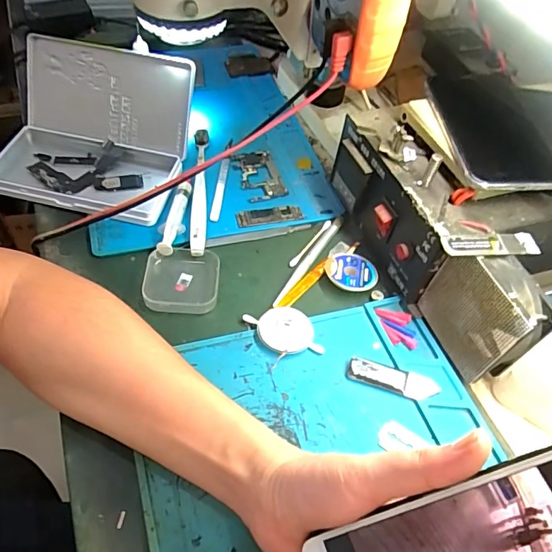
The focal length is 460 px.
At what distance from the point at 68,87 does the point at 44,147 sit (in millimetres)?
66

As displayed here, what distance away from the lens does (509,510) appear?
7.19 inches

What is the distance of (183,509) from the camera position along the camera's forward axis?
0.902 ft

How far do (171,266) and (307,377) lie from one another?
16.0 cm

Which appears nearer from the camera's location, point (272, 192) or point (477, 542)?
point (477, 542)

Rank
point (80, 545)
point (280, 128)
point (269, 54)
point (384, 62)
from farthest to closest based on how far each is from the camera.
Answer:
point (269, 54)
point (280, 128)
point (384, 62)
point (80, 545)

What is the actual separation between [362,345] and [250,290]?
0.106 m

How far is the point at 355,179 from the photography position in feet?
1.418

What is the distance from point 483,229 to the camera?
1.126 feet

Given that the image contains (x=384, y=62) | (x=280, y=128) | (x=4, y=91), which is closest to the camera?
(x=384, y=62)

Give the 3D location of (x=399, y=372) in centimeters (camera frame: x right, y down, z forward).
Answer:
(9.3, 7.5, 35.1)

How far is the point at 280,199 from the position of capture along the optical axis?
47.5 cm

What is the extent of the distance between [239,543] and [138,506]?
0.226 feet

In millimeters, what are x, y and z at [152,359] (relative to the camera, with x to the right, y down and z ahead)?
(-80, 54, 283)

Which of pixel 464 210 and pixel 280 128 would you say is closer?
pixel 464 210

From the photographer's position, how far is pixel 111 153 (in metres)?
0.489

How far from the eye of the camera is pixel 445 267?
355mm

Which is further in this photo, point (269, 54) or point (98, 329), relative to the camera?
point (269, 54)

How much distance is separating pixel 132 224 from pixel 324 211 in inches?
7.41

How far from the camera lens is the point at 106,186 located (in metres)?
0.460

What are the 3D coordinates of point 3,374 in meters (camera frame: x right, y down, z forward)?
(-0.663, 0.240, 1.036)

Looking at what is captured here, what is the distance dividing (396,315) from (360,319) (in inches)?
1.21

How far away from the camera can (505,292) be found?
30.8cm
